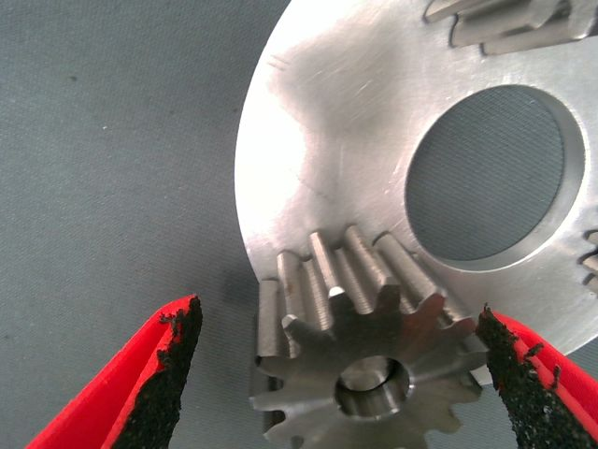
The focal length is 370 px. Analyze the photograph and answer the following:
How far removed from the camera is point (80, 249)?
0.329ft

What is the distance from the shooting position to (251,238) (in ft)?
0.320

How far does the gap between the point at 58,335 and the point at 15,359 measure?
0.016 metres

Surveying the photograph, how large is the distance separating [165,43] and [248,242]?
5.2 cm

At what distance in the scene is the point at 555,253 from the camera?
0.360ft

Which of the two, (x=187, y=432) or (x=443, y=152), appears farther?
(x=187, y=432)

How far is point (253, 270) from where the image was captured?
0.333ft

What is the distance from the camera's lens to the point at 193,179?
0.318ft

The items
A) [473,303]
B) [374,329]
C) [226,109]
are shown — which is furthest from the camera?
[473,303]

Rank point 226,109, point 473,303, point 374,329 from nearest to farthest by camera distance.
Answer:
1. point 374,329
2. point 226,109
3. point 473,303

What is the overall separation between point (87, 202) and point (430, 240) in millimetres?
97

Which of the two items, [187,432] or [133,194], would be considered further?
[187,432]

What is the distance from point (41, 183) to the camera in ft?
0.307

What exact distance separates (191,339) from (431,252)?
73mm

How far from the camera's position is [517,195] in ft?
0.356

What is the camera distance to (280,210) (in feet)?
0.313

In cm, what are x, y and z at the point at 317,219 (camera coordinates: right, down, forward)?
(0.3, -0.3, 9.7)

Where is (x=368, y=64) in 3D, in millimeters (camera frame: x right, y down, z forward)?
(15, -39, 85)

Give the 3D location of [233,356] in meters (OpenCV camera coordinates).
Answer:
(-0.023, 0.041, 0.117)

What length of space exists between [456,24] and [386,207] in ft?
0.150

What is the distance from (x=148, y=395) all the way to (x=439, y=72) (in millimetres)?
95

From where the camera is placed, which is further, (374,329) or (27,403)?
(27,403)

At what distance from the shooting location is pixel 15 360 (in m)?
0.110
